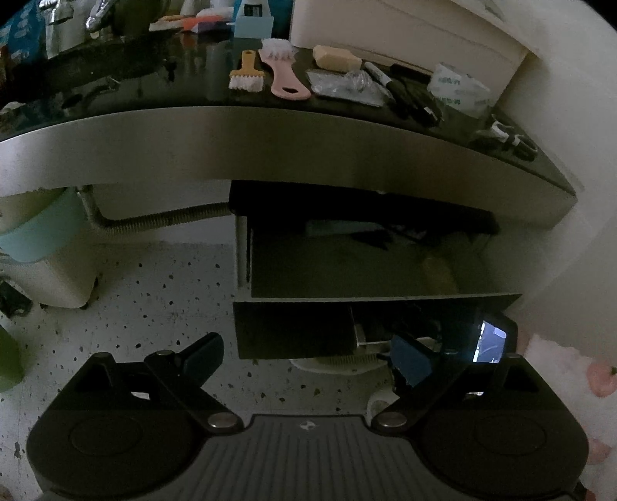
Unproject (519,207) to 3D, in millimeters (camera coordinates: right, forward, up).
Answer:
(260, 281, 77)

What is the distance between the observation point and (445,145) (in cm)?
21.0

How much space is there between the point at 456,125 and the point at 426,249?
0.263 metres

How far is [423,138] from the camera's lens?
0.204m

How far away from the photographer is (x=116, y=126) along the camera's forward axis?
15.9cm

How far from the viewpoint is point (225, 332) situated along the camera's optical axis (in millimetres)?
833

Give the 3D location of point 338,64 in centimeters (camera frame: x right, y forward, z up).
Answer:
(3.0, 24.3, 21.2)

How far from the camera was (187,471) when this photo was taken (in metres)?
0.044

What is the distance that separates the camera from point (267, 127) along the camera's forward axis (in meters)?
0.187

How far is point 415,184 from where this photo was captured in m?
0.245

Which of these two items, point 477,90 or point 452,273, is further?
point 452,273

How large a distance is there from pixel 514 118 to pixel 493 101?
0.058 metres

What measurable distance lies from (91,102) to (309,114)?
7.29 inches

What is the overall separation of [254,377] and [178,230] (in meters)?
0.570

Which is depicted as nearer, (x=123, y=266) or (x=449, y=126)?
(x=449, y=126)

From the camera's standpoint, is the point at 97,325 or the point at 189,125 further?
the point at 97,325

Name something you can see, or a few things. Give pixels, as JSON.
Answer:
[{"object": "drawer", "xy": [347, 270]}]

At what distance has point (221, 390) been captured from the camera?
2.365 feet
